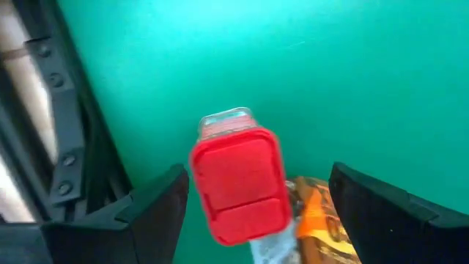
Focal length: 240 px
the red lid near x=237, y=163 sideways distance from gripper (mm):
left by 10
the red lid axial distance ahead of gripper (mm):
17
